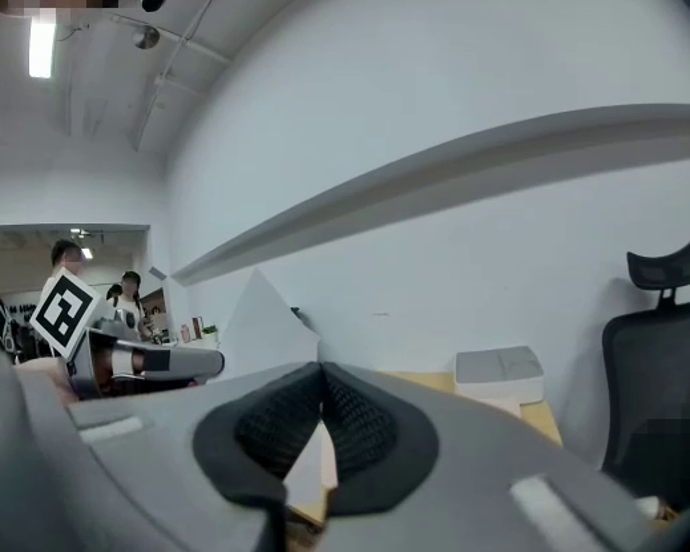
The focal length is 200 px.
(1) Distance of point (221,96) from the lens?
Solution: 115.9 cm
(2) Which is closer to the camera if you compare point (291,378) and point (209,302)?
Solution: point (291,378)
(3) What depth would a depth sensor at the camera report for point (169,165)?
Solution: 187.9 cm
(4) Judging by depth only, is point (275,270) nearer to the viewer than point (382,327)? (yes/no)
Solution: no
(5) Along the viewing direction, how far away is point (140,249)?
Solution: 227.0 cm
